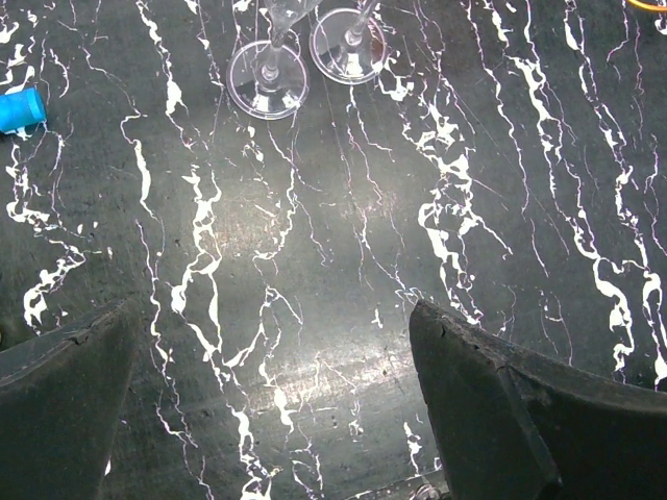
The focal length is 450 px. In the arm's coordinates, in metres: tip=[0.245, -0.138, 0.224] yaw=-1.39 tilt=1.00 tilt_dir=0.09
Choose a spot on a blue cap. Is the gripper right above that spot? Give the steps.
Blue cap: at (17, 108)
Going straight down, the gripper lands at: (239, 306)
Error right in the image ≈ -0.167 m
Error up in the image ≈ 0.144 m
Image right, in the arm's axes = (cos(yaw), sin(yaw)) = (cos(-1.39), sin(-1.39)) = (0.180, -0.984)
Image up, in the arm's axes = (-sin(yaw), cos(yaw)) = (0.984, 0.180)
Move = error right * image right + error up * image up = -0.167 * (0.180, -0.984) + 0.144 * (0.984, 0.180) = (0.112, 0.190) m
Target = tip + move = (0.245, -0.138) + (0.112, 0.190) = (0.357, 0.052) m
Distance to move = sqrt(0.112^2 + 0.190^2) = 0.221 m
Lined up (within 0.02 m)? 0.221 >= 0.02, so no
